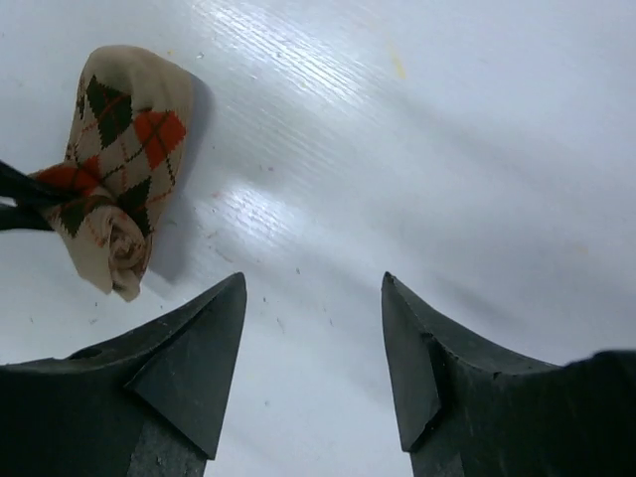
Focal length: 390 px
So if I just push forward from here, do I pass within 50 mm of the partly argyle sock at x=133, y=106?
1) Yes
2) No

2) No

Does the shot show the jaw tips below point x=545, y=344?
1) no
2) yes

1) no

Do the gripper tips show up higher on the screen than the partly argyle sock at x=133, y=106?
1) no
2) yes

1) no

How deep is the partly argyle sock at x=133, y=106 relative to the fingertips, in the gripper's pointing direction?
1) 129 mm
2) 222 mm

1) 129 mm

